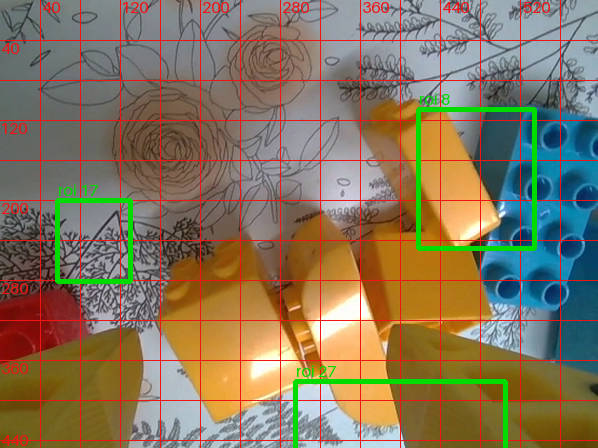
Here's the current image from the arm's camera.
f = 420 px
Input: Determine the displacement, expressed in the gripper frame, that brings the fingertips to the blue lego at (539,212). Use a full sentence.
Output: The arm brings its fingertips to the blue lego at (539,212) by translating the gripper 3.4 inches right, 0.3 inches up and 1.8 inches forward.
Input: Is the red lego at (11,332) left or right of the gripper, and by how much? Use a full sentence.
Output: Measured left/right from the fingertips, the red lego at (11,332) sits 3.0 inches left.
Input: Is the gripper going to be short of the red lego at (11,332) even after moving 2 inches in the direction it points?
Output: No.
